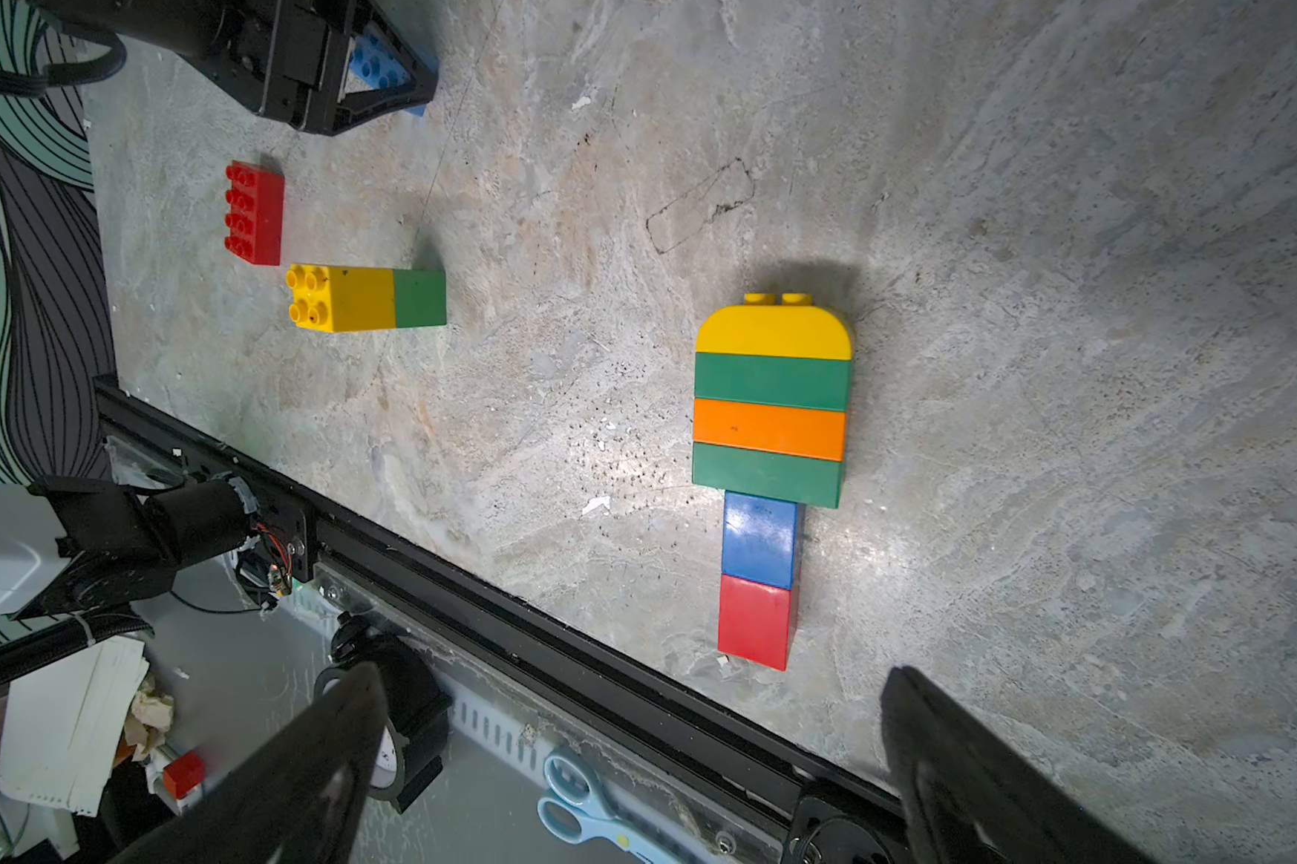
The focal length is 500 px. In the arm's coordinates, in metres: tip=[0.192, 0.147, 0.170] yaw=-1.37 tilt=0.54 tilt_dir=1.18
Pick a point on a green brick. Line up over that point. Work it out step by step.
Green brick: pixel (794, 479)
Going straight down, the gripper lands at: (770, 488)
Gap right in the picture ≈ 0.009 m
Gap up in the picture ≈ 0.005 m
Picture right, in the arm's axes = (cos(yaw), sin(yaw)) = (cos(-1.37), sin(-1.37)) = (0.199, -0.980)
Picture up, in the arm's axes = (-sin(yaw), cos(yaw)) = (0.980, 0.199)
Move = gap right × picture right + gap up × picture up = 0.009 × (0.199, -0.980) + 0.005 × (0.980, 0.199) = (0.007, -0.008) m
Goal = tip + move = (0.192, 0.147) + (0.007, -0.008) = (0.199, 0.139) m
Distance to move = √(0.007² + (-0.008)²) = 0.011 m
Lined up before the move (within 0.02 m)? 0.011 < 0.02, so yes
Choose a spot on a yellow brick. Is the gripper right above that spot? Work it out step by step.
Yellow brick: pixel (343, 299)
Going straight down, the gripper lands at: (770, 488)
Gap right in the picture ≈ -0.218 m
Gap up in the picture ≈ 0.075 m
Picture right, in the arm's axes = (cos(yaw), sin(yaw)) = (cos(-1.37), sin(-1.37)) = (0.199, -0.980)
Picture up, in the arm's axes = (-sin(yaw), cos(yaw)) = (0.980, 0.199)
Move = gap right × picture right + gap up × picture up = -0.218 × (0.199, -0.980) + 0.075 × (0.980, 0.199) = (0.030, 0.229) m
Goal = tip + move = (0.192, 0.147) + (0.030, 0.229) = (0.222, 0.376) m
Distance to move = √(0.030² + 0.229²) = 0.231 m
Lined up (within 0.02 m)? 0.231 ≥ 0.02, so no
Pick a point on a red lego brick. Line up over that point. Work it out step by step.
Red lego brick: pixel (254, 197)
Going straight down, the gripper lands at: (770, 488)
Gap right in the picture ≈ -0.379 m
Gap up in the picture ≈ 0.145 m
Picture right, in the arm's axes = (cos(yaw), sin(yaw)) = (cos(-1.37), sin(-1.37)) = (0.199, -0.980)
Picture up, in the arm's axes = (-sin(yaw), cos(yaw)) = (0.980, 0.199)
Move = gap right × picture right + gap up × picture up = -0.379 × (0.199, -0.980) + 0.145 × (0.980, 0.199) = (0.067, 0.400) m
Goal = tip + move = (0.192, 0.147) + (0.067, 0.400) = (0.259, 0.547) m
Distance to move = √(0.067² + 0.400²) = 0.406 m
Lined up before the move (within 0.02 m)? 0.406 ≥ 0.02, so no
